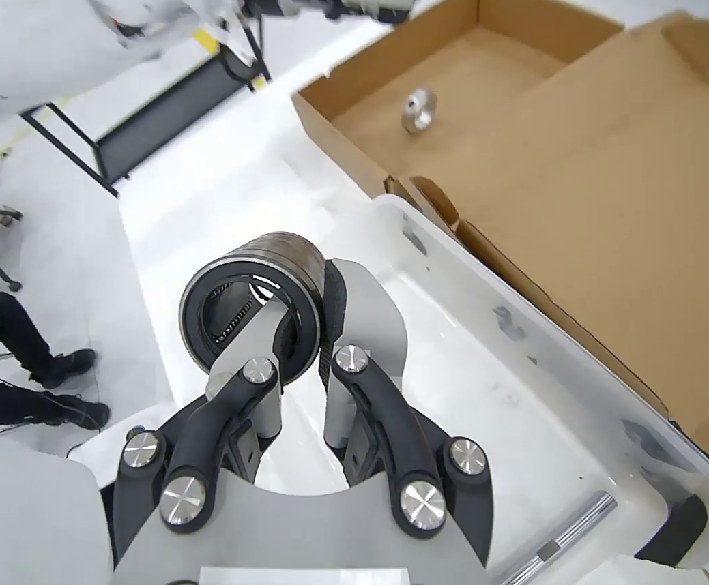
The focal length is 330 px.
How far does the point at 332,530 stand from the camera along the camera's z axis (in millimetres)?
59

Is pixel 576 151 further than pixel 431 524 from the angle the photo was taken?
Yes

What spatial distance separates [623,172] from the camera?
0.980 ft

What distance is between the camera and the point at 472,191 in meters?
0.32

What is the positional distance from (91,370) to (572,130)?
1564 millimetres

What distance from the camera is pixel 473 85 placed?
450mm

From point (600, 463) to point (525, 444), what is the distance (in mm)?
53

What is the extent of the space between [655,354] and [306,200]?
0.37 meters

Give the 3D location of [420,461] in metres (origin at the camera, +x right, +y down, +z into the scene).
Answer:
(0.013, 0.034, 0.069)

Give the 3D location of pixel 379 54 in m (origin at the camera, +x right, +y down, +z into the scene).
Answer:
(0.033, -0.330, 0.444)

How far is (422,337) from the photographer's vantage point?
32.6 cm

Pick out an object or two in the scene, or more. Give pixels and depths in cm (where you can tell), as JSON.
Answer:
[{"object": "slim metal pin", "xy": [557, 545], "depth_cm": 24.1}, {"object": "small metal ring", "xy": [419, 110]}, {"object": "black linear bearing", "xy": [280, 262], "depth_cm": 11.0}, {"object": "clear plastic tray", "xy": [554, 337]}]

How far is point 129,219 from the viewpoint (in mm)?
495

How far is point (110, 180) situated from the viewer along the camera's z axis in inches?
42.34

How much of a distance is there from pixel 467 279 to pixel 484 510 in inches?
8.27

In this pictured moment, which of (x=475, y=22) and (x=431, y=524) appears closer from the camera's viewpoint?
(x=431, y=524)

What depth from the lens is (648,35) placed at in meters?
0.34

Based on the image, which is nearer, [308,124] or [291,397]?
[291,397]
